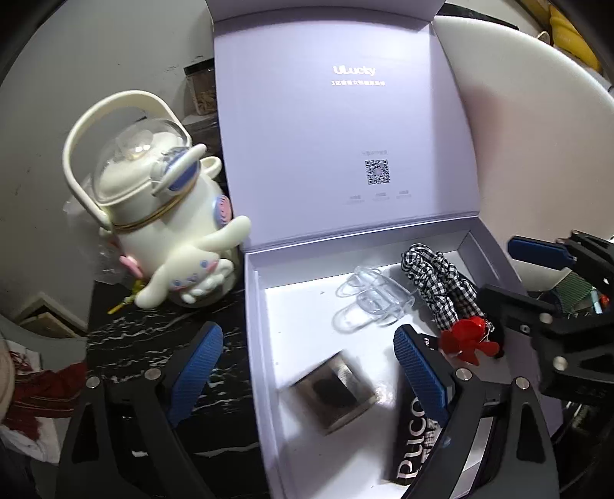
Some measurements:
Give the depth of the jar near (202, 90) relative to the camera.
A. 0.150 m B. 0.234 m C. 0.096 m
B
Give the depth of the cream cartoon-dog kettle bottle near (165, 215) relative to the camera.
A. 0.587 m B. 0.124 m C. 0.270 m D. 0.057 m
B
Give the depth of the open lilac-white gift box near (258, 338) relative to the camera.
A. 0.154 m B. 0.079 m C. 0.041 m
A
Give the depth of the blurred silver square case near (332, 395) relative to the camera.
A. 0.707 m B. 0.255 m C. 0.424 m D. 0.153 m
D
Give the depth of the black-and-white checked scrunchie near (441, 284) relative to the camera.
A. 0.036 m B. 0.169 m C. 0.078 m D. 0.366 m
B
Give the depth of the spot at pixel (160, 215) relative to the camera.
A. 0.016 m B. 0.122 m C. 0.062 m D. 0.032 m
B
